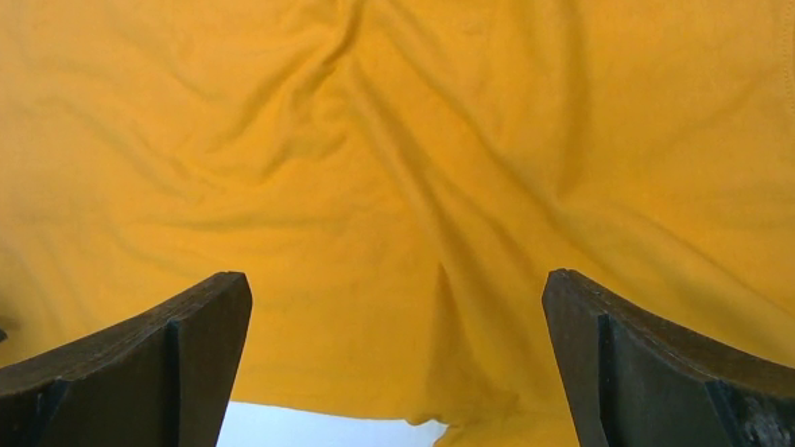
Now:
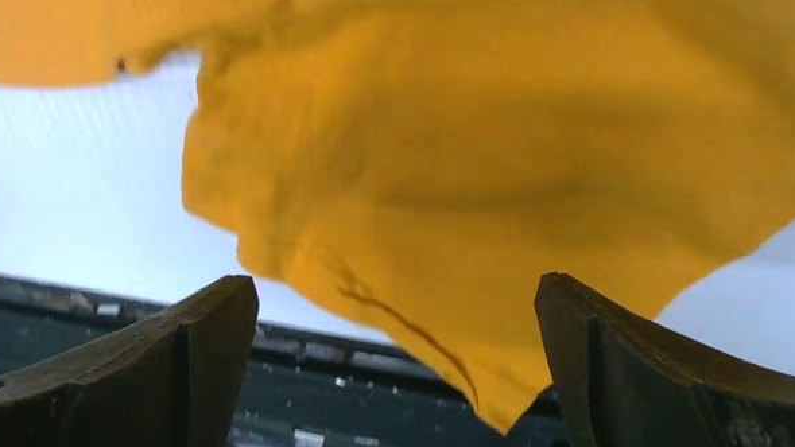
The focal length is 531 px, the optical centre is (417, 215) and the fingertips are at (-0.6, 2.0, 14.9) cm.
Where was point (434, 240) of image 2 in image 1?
out of view
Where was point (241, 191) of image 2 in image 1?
out of view
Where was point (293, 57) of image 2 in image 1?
[505, 438]
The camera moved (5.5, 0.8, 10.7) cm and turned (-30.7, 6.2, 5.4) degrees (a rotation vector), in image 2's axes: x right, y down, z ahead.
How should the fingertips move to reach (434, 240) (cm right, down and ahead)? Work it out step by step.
Same point in image 1: out of view, so can't triangulate
Estimated depth ≈ 18.4 cm
Right of the camera = (x − centre x) × depth / focal length = (434 − 417) × 18.4 / 531 = 0.6 cm
Down from the camera = (y − centre y) × depth / focal length = (240 − 215) × 18.4 / 531 = 0.9 cm
Offset = (right, down, depth) − fingertips = (0.6, 0.9, 18.4) − (-0.6, 2.0, 14.9) = (1.2, -1.1, 3.5) cm
Between the fingers? no
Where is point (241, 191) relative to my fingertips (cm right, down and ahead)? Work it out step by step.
Same point in image 1: out of view, so can't triangulate
Estimated depth ≈ 19.1 cm
Right of the camera = (x − centre x) × depth / focal length = (241 − 417) × 19.1 / 531 = -6.3 cm
Down from the camera = (y − centre y) × depth / focal length = (191 − 215) × 19.1 / 531 = -0.9 cm
Offset = (right, down, depth) − fingertips = (-6.3, -0.9, 19.1) − (-0.6, 2.0, 14.9) = (-5.7, -2.9, 4.2) cm
Between the fingers? no
